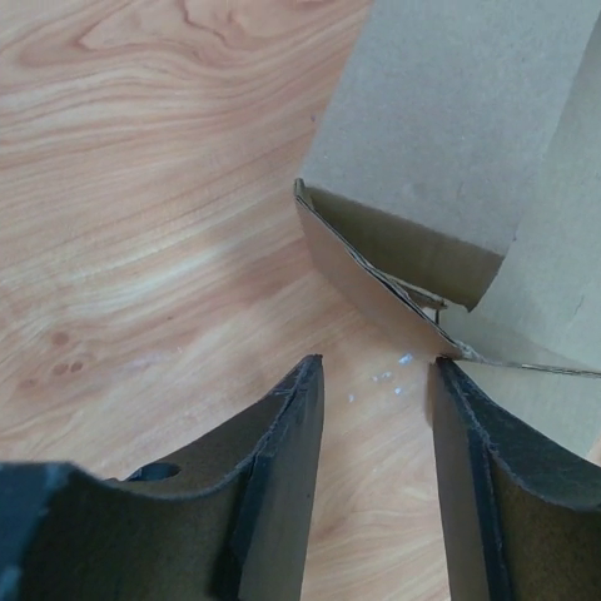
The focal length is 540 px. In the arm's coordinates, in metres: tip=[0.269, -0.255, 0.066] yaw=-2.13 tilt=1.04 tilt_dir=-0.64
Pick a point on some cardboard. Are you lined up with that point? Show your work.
Cardboard: pixel (561, 169)
Spot straight below the gripper: (354, 372)
Error right in the image ≈ 0.085 m
Error up in the image ≈ 0.085 m
Image right, in the arm's axes = (cos(yaw), sin(yaw)) = (cos(-2.13), sin(-2.13)) = (-0.531, -0.848)
Image up, in the arm's axes = (-sin(yaw), cos(yaw)) = (0.848, -0.531)
Move = error right · image right + error up · image up = 0.085 · (-0.531, -0.848) + 0.085 · (0.848, -0.531) = (0.027, -0.117) m
Target = tip + move = (0.269, -0.255) + (0.027, -0.117) = (0.296, -0.372) m
Length of the move = √(0.027² + (-0.117)²) = 0.120 m
Lined up (within 0.02 m)? 0.120 ≥ 0.02, so no
